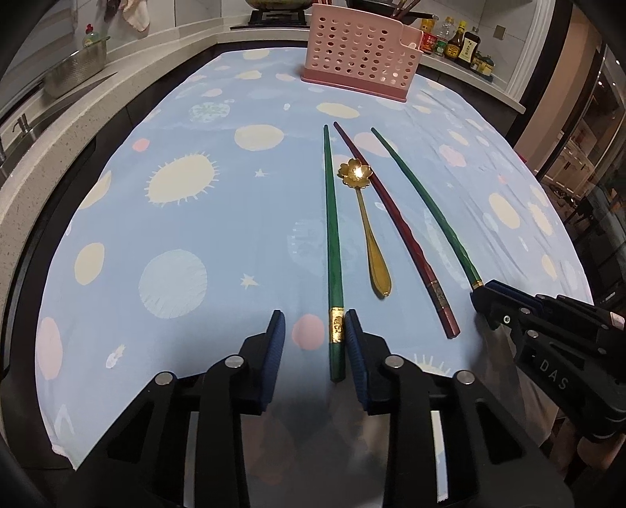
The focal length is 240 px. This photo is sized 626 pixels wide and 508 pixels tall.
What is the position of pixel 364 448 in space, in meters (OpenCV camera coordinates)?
(0.026, 0.099, 0.091)

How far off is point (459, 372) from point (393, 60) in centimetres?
41.0

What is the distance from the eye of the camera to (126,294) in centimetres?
11.6

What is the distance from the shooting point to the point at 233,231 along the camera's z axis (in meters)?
0.15

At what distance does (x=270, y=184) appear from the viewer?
6.98 inches

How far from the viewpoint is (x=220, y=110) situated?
0.23 metres

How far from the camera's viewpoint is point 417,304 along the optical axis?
139mm

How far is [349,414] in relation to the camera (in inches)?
3.97

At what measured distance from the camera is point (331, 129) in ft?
0.77

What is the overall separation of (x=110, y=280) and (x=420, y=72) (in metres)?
0.99

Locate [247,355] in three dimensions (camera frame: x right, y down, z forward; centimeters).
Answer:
(-2.5, 3.9, 8.3)

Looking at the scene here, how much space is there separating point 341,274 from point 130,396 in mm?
147

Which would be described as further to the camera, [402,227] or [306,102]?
[306,102]

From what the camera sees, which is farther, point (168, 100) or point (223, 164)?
point (168, 100)

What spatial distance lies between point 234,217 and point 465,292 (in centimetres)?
17.2

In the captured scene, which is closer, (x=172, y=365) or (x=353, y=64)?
(x=172, y=365)

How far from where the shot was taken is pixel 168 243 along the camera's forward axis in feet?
0.46
